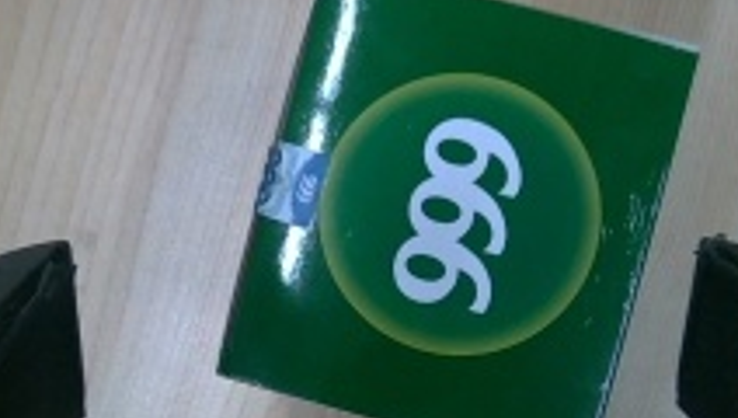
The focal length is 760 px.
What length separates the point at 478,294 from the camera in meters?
0.147

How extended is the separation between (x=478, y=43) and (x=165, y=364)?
133mm

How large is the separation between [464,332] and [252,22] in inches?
4.94

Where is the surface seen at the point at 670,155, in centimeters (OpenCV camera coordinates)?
(5.7, -1.0, 14.9)

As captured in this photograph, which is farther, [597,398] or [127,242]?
[127,242]

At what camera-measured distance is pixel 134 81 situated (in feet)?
0.741

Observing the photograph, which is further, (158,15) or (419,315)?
(158,15)

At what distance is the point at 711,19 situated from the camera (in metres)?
0.229

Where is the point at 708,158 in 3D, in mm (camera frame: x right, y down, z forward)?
(97, -14, 227)

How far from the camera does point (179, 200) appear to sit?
8.80 inches

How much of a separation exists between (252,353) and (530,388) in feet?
0.177

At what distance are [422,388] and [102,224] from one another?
12.3 cm

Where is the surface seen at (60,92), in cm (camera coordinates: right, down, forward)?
(-9.5, -3.6, 22.5)

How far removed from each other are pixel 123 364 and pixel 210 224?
5.0 centimetres

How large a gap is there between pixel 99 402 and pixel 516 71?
0.155 m

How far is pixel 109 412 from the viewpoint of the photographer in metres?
0.219

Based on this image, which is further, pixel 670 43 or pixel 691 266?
pixel 691 266

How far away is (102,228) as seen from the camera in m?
0.223

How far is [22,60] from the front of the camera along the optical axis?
0.226 m

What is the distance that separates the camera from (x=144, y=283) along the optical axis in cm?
22.2

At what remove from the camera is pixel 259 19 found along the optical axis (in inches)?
8.95
